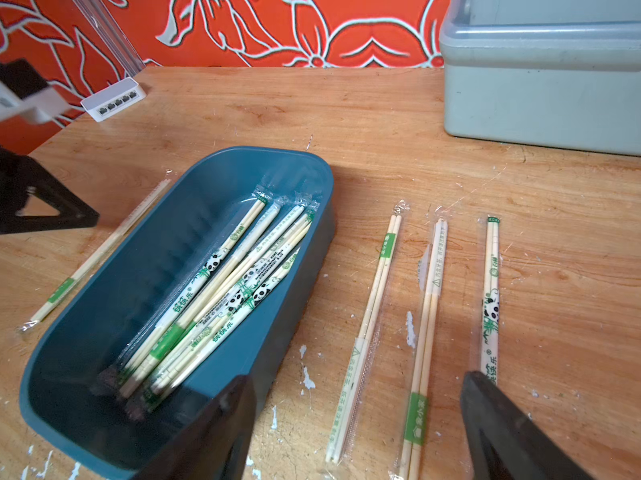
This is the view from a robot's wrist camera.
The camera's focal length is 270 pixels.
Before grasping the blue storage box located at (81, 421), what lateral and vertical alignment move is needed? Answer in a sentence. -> Translate 0.187 meters to the left and 0.098 meters down.
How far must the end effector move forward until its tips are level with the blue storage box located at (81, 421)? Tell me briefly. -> Estimated 0.045 meters.
